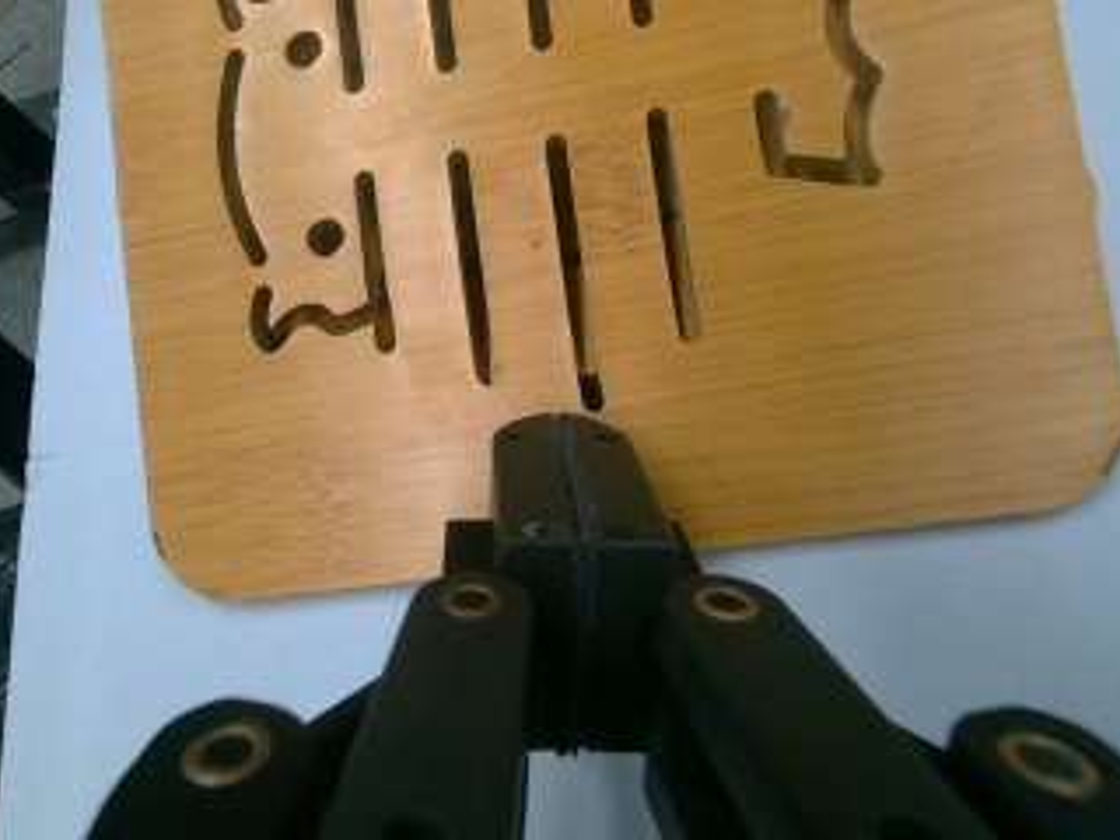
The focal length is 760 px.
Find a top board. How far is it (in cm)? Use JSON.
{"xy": [698, 218], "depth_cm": 11.8}
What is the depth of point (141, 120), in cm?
14.3
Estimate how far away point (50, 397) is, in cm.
14.8
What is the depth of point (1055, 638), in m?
0.10
